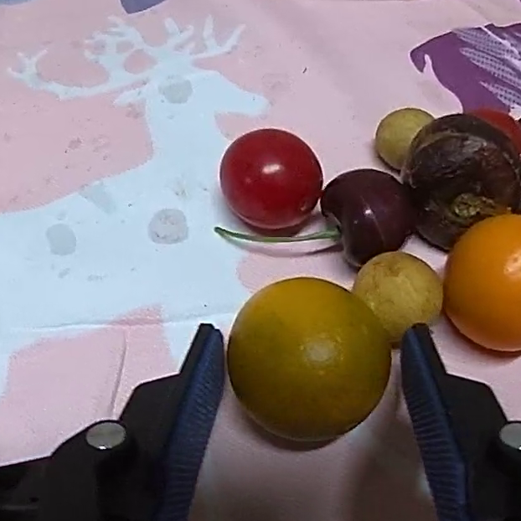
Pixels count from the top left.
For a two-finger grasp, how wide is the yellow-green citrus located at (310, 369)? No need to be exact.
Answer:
It measures about 4 cm.
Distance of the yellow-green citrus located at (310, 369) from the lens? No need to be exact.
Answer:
Roughly 10 cm from the viewpoint.
